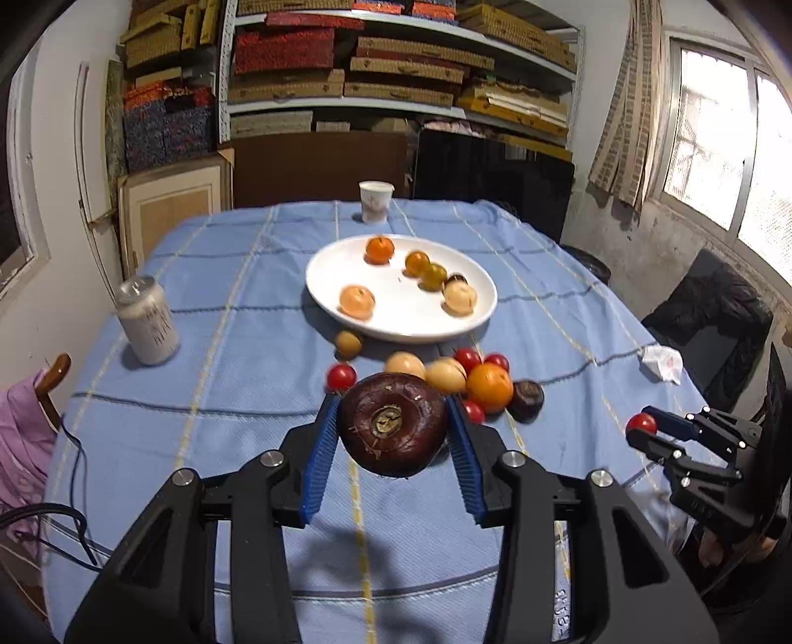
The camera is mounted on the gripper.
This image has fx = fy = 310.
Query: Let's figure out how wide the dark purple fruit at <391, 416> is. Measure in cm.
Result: 4.0 centimetres
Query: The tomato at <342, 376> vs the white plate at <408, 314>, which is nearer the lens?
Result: the tomato
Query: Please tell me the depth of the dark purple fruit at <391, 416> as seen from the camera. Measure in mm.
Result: 105 millimetres
